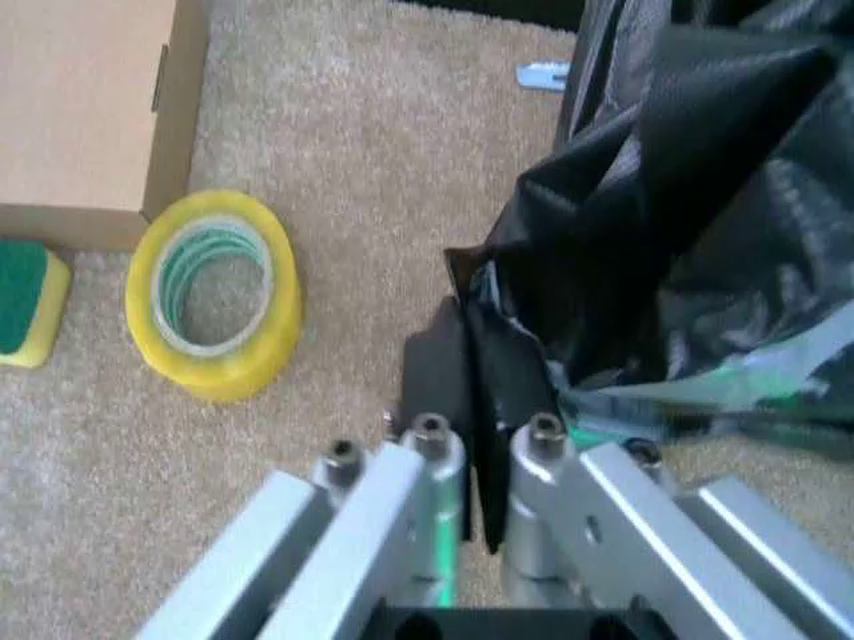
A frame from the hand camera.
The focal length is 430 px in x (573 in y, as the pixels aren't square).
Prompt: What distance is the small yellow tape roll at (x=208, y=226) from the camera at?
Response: 33.0 cm

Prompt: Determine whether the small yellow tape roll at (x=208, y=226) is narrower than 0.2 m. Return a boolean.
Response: True

